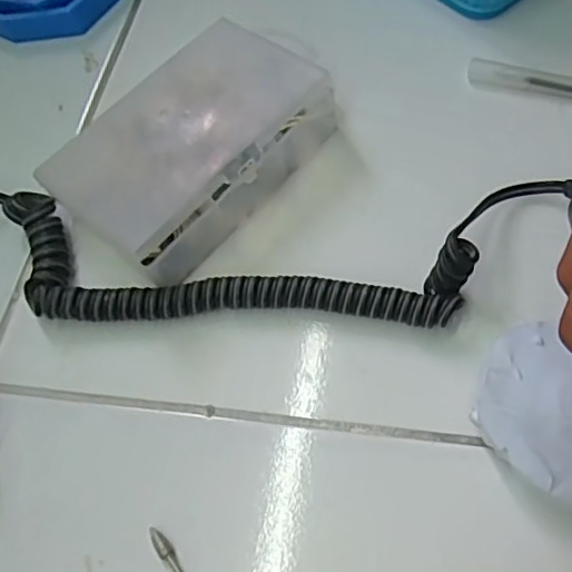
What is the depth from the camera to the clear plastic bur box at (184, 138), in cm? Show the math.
Edge pixels: (99, 234), (291, 50)
Physical span across the view ≈ 12.0 cm
Span in pixels = √((291 − 99)² + (234 − 50)²) = 266 px
Focal length ≈ 630 px
Depth = focal length × physical span / span in pixels = 630 × 12.0 / 266 = 28.4 cm
